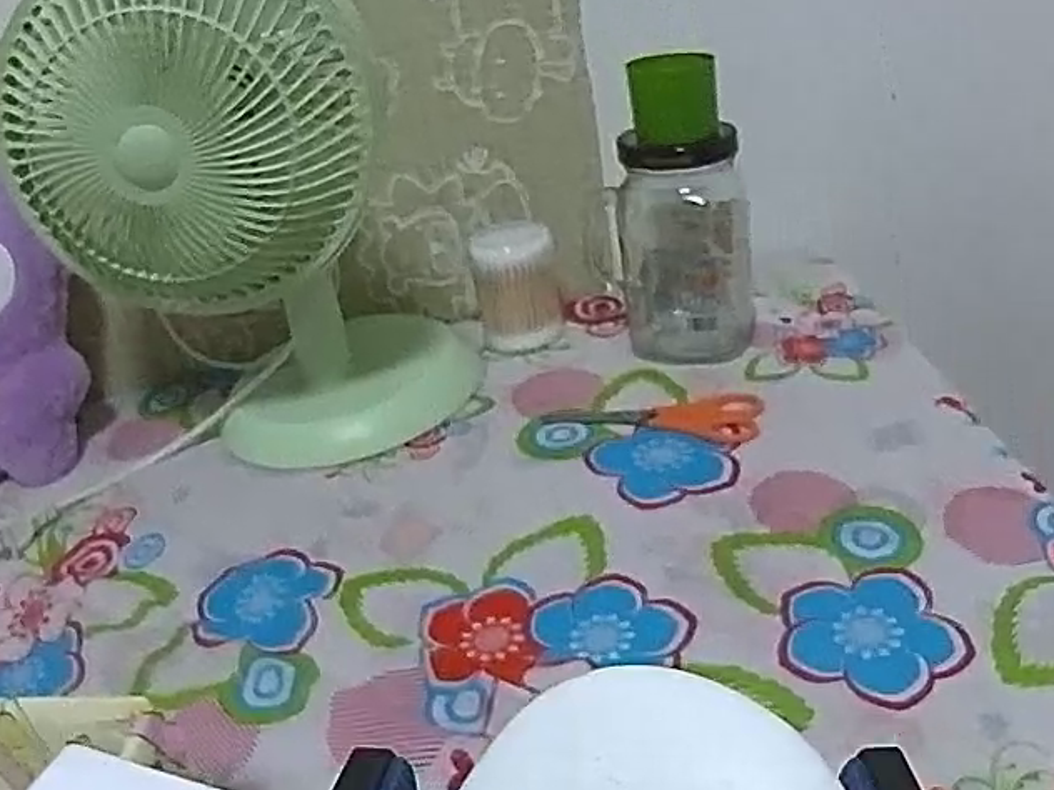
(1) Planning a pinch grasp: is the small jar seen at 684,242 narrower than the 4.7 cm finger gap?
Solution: Nope
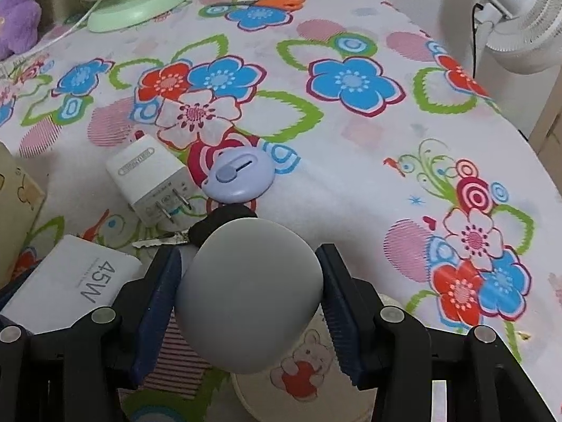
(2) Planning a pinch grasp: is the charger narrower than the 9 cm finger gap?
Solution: Yep
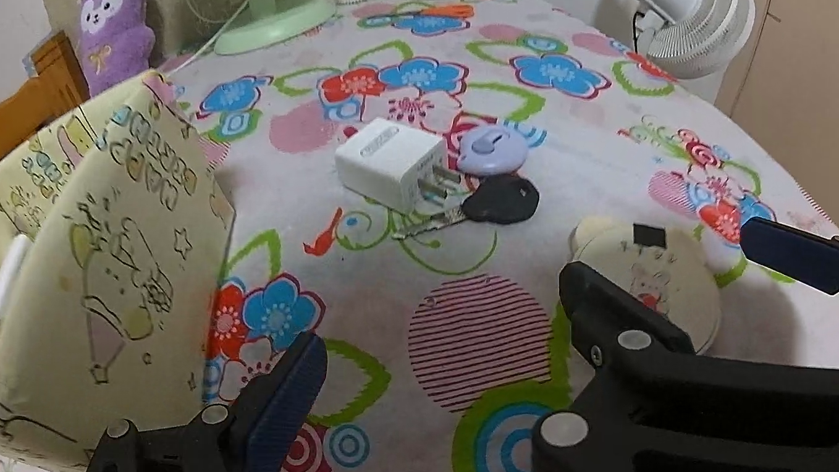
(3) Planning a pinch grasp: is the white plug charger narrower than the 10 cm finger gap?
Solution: Yep
